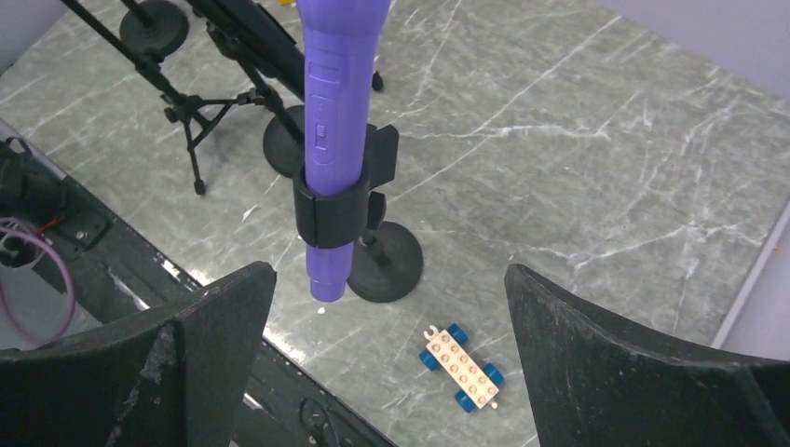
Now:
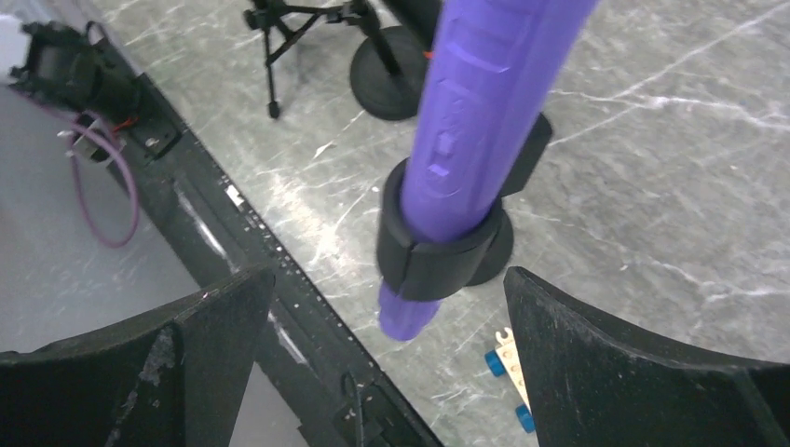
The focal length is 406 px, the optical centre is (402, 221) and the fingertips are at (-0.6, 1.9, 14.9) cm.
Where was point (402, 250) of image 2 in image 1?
[309, 201]
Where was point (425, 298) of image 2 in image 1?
[334, 244]
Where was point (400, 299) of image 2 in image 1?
[319, 255]
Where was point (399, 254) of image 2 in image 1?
[308, 209]
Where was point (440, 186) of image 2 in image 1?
[324, 157]
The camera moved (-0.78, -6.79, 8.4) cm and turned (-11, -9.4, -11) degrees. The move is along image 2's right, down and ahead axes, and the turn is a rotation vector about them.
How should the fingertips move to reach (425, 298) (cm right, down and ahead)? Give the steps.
In image 1: (334, 244)
Lens distortion: small
Without the rotation = (334, 244) rotated by (11, 9.4, 11) degrees = (405, 159)
Shift in y = 159 - 298 = -139 px
Pixels from centre = 159 - 221 = -62 px
Depth = (focal length * move down - pixels from centre * move ahead) / shift = (406 * (-6.79) - (-62) * 8.4) / (-139) = (-2756.74 - (-520.8)) / (-139) = -2235.94 / (-139) = 16.1 cm
Right of the camera = (x - centre x) * depth / focal length = (425 - 402) * 16.1 / 406 = 0.9 cm
Down from the camera = (y - centre y) * depth / focal length = (298 - 221) * 16.1 / 406 = 3.1 cm
Offset = (right, down, depth) - fingertips = (0.9, 3.1, 16.1) - (-0.6, 1.9, 14.9) = (1.5, 1.2, 1.2) cm
Between the fingers? maybe
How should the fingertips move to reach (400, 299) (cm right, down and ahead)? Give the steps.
In image 1: (319, 255)
Lens distortion: small
Without the rotation = (319, 255) rotated by (11, 9.4, 11) degrees = (389, 167)
Shift in y = 167 - 299 = -132 px
Pixels from centre = 167 - 221 = -54 px
Depth = (focal length * move down - pixels from centre * move ahead) / shift = (406 * (-6.79) - (-54) * 8.4) / (-132) = (-2756.74 - (-453.6)) / (-132) = -2303.14 / (-132) = 17.4 cm
Right of the camera = (x - centre x) * depth / focal length = (400 - 402) * 17.4 / 406 = -0.1 cm
Down from the camera = (y - centre y) * depth / focal length = (299 - 221) * 17.4 / 406 = 3.3 cm
Offset = (right, down, depth) - fingertips = (-0.1, 3.3, 17.4) - (-0.6, 1.9, 14.9) = (0.5, 1.4, 2.5) cm
Between the fingers? no
